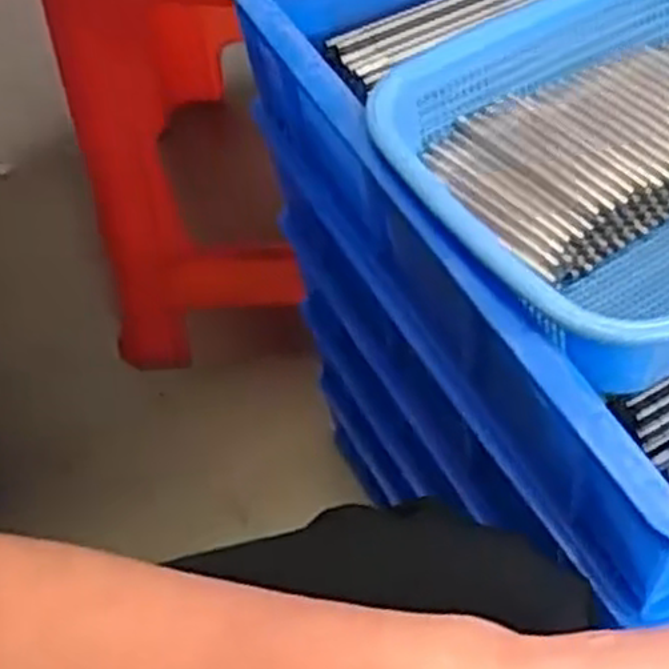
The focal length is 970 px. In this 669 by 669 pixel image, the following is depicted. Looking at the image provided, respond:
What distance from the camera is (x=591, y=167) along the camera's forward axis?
0.469 m

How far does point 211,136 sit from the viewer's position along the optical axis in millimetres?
1178

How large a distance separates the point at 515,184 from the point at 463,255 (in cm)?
8.8

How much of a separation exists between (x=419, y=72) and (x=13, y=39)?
0.828 m

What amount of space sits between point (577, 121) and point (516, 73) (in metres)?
0.041

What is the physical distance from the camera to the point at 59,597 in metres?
0.333

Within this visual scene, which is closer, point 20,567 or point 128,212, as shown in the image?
point 20,567

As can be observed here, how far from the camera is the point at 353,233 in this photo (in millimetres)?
548

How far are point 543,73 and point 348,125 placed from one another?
0.408 feet

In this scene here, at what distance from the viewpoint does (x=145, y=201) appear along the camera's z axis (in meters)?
0.866

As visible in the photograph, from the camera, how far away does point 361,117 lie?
452 mm

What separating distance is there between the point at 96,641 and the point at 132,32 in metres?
0.541

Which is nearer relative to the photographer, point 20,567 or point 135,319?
point 20,567

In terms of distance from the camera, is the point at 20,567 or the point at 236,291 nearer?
the point at 20,567

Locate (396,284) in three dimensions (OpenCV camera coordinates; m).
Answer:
(0.035, -0.028, 0.535)

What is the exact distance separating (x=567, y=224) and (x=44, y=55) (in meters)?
0.861

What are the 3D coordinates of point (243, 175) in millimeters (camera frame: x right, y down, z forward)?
(-106, -193, 1200)

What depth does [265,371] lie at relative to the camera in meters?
0.993

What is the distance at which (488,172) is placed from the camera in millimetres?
472

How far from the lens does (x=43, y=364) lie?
3.554 ft

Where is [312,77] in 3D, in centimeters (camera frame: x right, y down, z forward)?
(-0.9, -12.3, 47.1)
